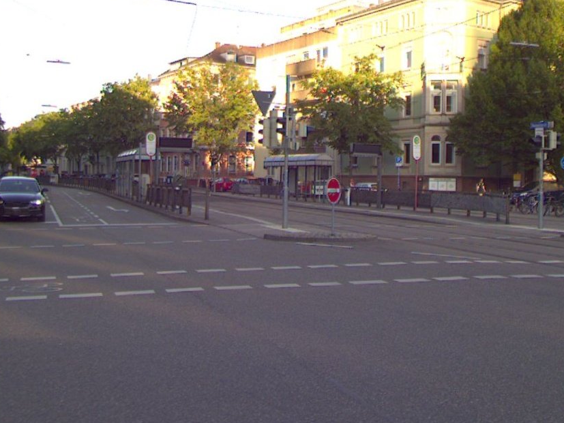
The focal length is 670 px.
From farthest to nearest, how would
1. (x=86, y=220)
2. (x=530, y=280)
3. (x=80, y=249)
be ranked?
(x=86, y=220)
(x=80, y=249)
(x=530, y=280)

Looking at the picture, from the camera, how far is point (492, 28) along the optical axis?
56.1 metres

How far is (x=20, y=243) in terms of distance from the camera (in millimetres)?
14173

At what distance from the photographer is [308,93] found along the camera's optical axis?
65.7 metres

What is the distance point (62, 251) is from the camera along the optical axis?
12945 mm

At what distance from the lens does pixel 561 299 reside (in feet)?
27.2

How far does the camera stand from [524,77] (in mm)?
43918

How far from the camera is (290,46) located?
69736mm

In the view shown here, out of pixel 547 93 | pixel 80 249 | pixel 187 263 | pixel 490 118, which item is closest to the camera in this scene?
pixel 187 263

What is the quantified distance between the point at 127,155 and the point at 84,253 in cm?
2767

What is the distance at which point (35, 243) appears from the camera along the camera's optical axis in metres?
14.0

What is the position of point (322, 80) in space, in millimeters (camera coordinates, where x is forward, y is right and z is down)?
(52567, 3153, -9965)

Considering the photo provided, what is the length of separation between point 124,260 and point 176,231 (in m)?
5.36

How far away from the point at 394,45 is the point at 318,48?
10.9 metres

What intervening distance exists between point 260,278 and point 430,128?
150ft

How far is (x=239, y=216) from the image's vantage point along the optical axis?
22.1 meters

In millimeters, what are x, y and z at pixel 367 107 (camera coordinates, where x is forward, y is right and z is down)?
(52945, 6730, -7916)

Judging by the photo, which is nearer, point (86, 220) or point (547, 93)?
point (86, 220)

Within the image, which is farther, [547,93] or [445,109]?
[445,109]

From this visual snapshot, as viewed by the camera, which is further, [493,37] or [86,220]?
[493,37]

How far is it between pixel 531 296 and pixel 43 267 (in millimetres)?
7333

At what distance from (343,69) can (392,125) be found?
7.61 metres

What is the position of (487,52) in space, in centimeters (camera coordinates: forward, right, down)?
(4763, 1460, -1084)
